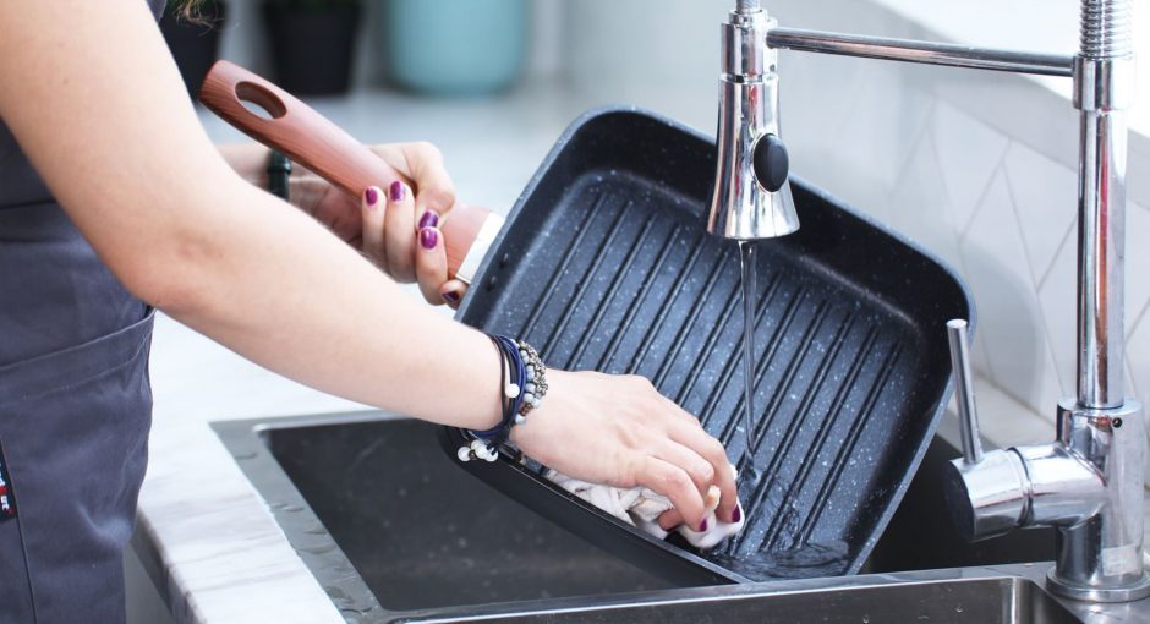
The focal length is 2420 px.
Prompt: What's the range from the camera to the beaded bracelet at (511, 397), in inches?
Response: ~47.9 in

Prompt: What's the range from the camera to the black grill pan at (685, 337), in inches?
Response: ~58.0 in

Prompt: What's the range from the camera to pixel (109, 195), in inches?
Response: ~41.7 in

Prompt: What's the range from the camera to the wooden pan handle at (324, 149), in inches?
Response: ~56.3 in

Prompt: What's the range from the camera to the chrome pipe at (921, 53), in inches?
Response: ~47.1 in

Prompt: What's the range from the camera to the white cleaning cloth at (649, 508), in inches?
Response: ~51.9 in

